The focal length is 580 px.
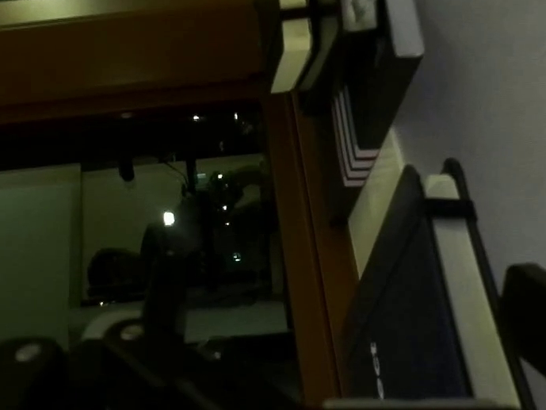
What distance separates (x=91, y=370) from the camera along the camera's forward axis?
109 millimetres

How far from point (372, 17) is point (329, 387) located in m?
0.264

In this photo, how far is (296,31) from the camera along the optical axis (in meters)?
0.271

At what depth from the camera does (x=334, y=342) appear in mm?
393

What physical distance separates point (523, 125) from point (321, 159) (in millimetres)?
150

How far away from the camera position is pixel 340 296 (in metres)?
0.392

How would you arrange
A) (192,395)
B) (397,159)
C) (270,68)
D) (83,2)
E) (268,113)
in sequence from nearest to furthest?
(192,395)
(397,159)
(270,68)
(83,2)
(268,113)

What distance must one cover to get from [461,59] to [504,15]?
3.6 cm

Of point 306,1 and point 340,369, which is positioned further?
point 340,369

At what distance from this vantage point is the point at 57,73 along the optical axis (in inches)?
18.20

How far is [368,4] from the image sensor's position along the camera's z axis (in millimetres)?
211

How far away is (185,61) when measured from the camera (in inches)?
18.55

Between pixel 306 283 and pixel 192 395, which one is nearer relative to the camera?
pixel 192 395

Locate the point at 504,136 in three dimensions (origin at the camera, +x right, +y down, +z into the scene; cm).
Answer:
(10.4, -3.1, 27.0)

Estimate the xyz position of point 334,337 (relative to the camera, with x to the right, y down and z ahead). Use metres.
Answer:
(0.041, 0.089, 0.392)

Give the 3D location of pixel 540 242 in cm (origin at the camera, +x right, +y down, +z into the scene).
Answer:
(11.0, 1.5, 24.6)

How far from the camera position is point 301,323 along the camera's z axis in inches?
16.65

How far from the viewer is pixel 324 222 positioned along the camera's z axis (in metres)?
0.412

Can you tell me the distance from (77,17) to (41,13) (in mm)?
27

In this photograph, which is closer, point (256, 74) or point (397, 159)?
point (397, 159)

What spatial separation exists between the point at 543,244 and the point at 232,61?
1.005 ft

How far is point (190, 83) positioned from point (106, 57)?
7.6cm

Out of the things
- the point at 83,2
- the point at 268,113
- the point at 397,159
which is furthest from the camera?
the point at 268,113
